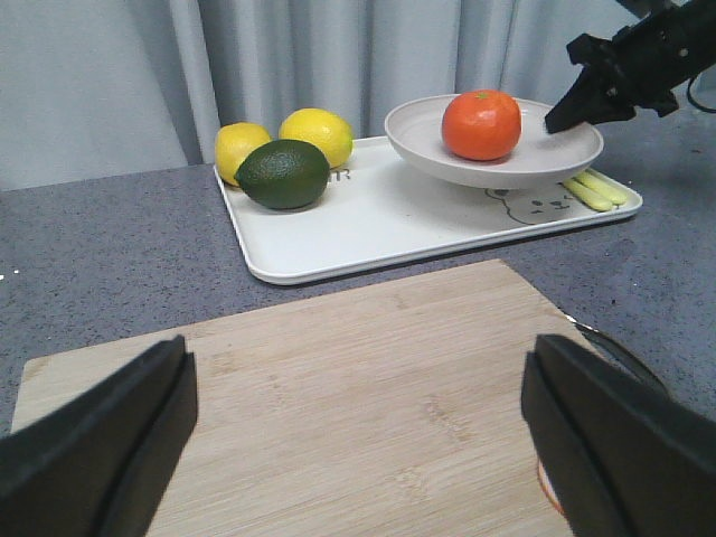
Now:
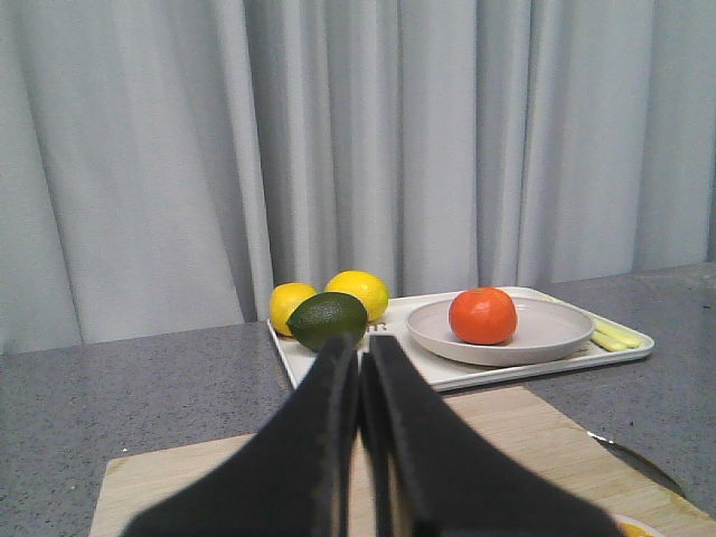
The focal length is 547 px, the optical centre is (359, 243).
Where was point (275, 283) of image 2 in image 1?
[221, 119]
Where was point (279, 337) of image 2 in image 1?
[227, 188]
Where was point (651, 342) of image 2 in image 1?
[639, 201]
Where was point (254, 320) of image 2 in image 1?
[199, 162]
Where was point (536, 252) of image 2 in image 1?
[520, 81]
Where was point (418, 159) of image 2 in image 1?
out of view
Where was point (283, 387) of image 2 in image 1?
[234, 253]
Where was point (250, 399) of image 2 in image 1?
[195, 270]
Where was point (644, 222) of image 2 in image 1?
hidden
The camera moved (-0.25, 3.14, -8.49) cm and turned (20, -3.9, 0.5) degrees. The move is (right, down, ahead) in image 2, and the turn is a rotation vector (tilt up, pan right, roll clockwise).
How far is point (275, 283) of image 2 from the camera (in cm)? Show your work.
Same point in image 1: (221, 119)
Lens distortion: small
Without the rotation = (221, 119) rotated by (-20, 3.9, -0.5) degrees = (262, 314)
Disparity in y = 314 - 283 = 31 px
Pixels from centre = 314 - 243 = 71 px
Depth = (focal length × move down - pixels from centre × move ahead) / disparity = (547 × 3.14 - 71 × (-8.49)) / 31 = (1717.58 - (-602.79)) / 31 = 2320.37 / 31 = 74.9 cm
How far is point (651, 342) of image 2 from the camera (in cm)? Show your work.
Same point in image 1: (639, 201)
Lens distortion: small
Without the rotation = (639, 201) rotated by (-20, 3.9, -0.5) degrees = (699, 395)
Disparity in y = 395 - 342 = 53 px
Pixels from centre = 395 - 243 = 152 px
Depth = (focal length × move down - pixels from centre × move ahead) / disparity = (547 × 3.14 - 152 × (-8.49)) / 53 = (1717.58 - (-1290.48)) / 53 = 3008.06 / 53 = 56.8 cm
